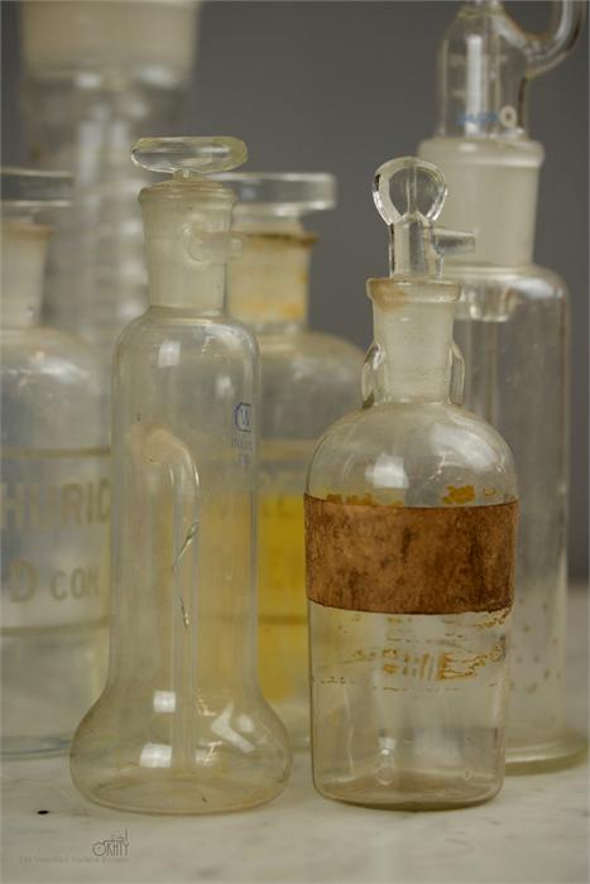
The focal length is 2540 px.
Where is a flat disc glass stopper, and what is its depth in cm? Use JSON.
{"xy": [190, 154], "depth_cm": 74.7}
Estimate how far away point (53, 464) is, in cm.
80.7
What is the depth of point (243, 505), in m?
0.760
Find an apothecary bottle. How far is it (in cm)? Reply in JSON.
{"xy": [182, 522], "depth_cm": 74.8}
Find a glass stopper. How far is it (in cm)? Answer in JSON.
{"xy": [415, 216], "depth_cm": 74.5}
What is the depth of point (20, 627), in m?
0.809
